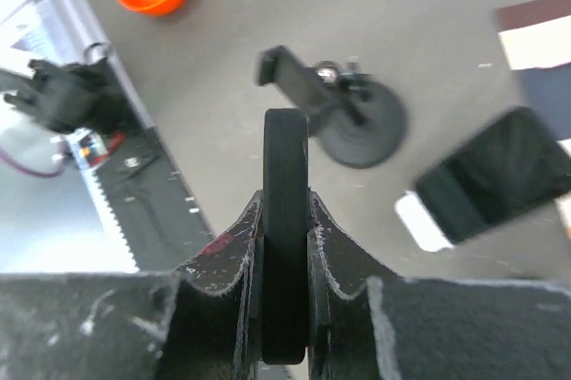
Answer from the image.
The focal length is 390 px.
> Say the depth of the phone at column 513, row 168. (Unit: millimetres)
301 millimetres
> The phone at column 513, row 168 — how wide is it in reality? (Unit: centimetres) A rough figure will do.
7 centimetres
